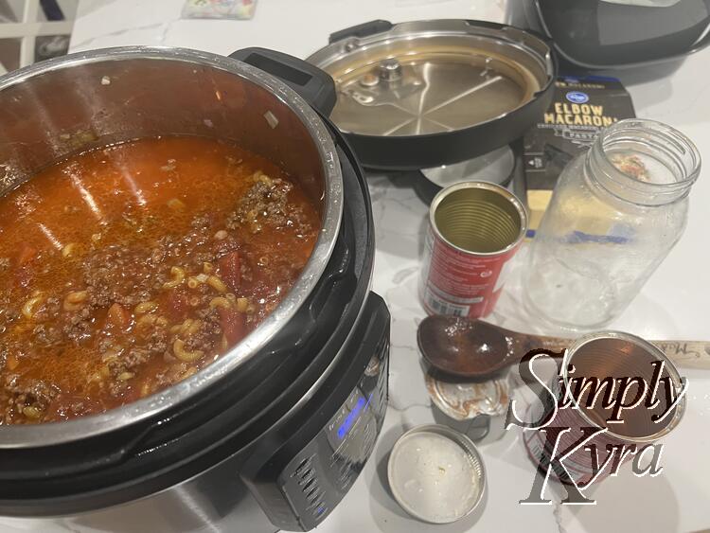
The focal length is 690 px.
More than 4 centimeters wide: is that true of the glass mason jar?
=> Yes
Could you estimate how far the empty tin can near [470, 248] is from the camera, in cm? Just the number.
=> 54.1
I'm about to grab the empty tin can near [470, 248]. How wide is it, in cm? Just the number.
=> 6.5
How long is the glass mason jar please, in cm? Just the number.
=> 16.6
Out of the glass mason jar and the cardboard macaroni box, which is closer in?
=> glass mason jar
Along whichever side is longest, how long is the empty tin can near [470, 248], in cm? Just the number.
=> 10.2
